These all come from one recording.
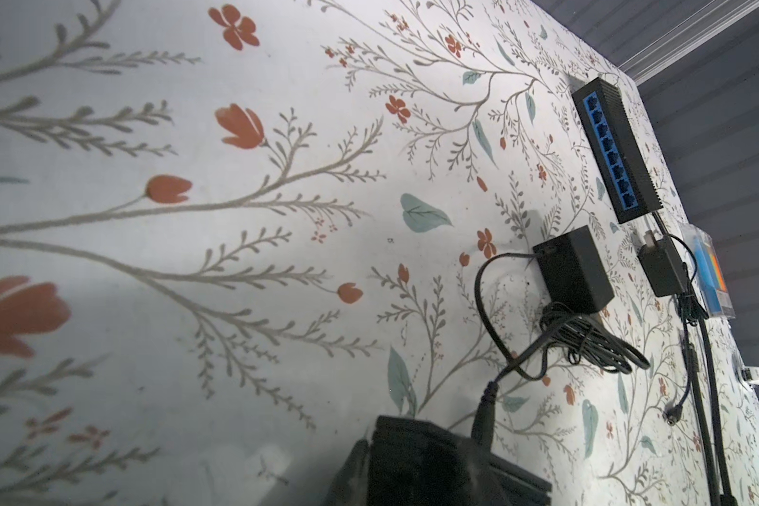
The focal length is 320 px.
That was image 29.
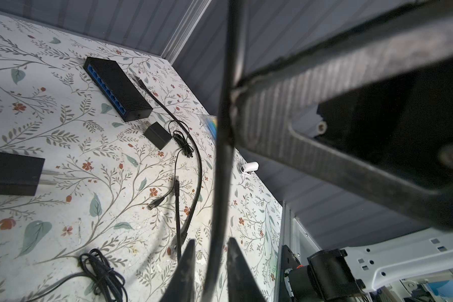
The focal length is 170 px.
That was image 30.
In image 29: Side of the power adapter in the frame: right.
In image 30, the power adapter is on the left.
